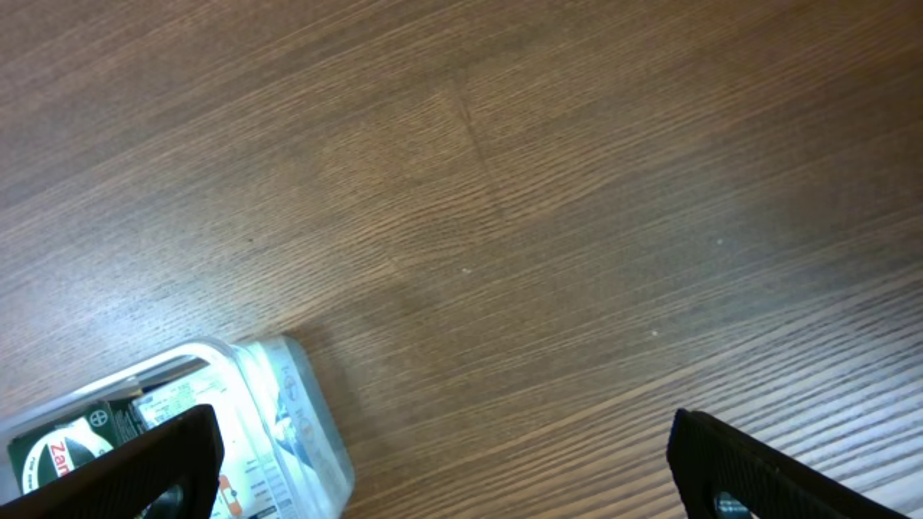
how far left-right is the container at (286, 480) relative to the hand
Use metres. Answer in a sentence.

For the fingers to line up with the container at (286, 480), the hand should shift 0.093 metres left.

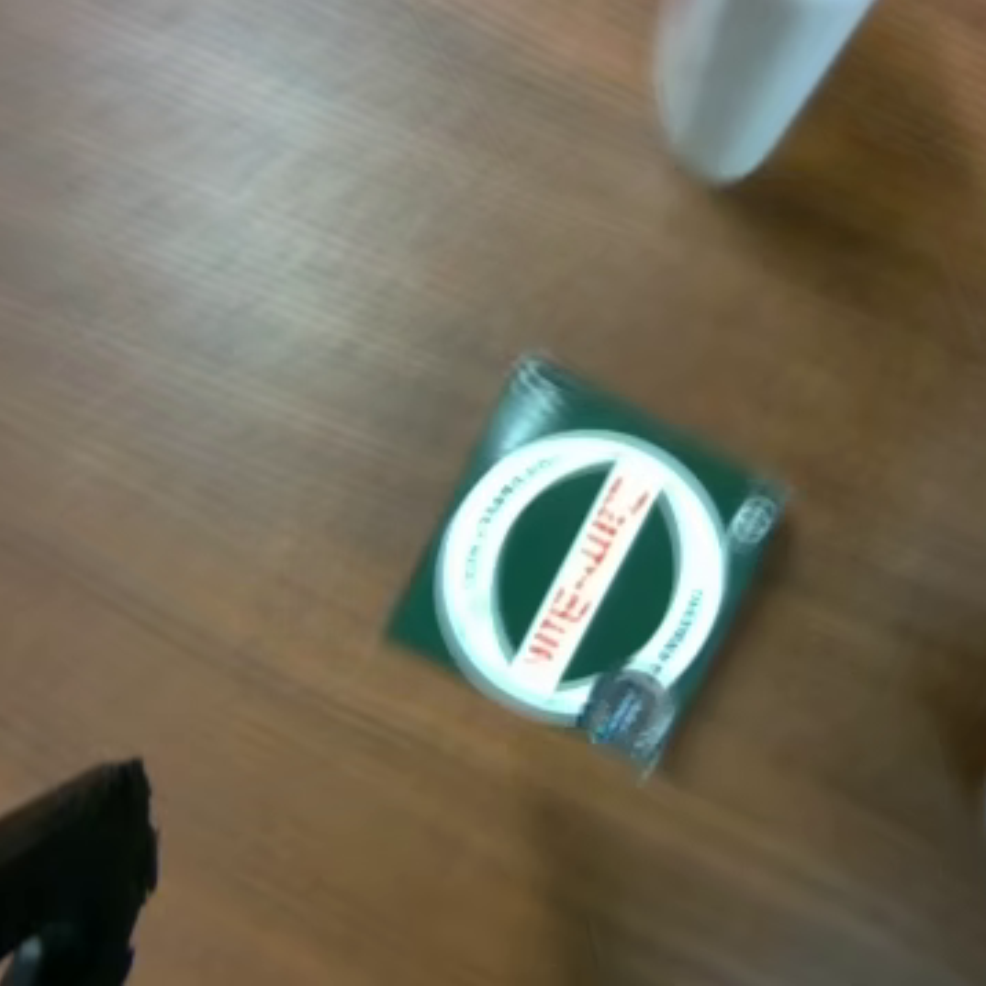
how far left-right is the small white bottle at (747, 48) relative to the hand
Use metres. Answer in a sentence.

For the fingers to line up with the small white bottle at (747, 48), the hand should shift 0.025 metres right.

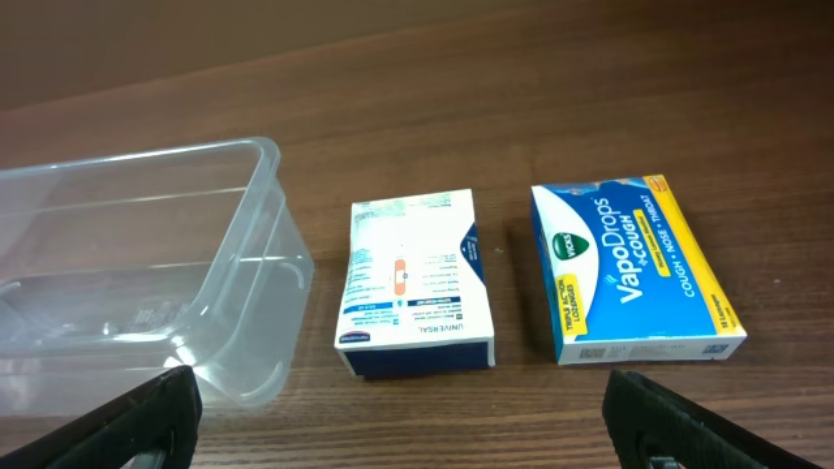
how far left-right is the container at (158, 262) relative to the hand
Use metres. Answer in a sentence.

For the fingers to line up with the container at (158, 262), the hand should shift 0.202 metres left.

